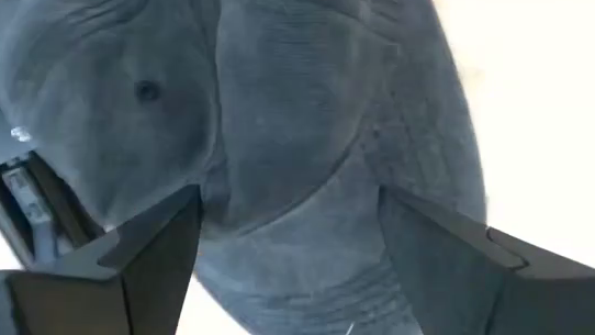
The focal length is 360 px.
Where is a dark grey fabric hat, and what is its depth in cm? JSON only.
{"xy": [268, 104], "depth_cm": 11.7}
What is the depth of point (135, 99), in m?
0.123
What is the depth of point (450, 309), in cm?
7.4
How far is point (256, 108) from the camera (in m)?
0.118
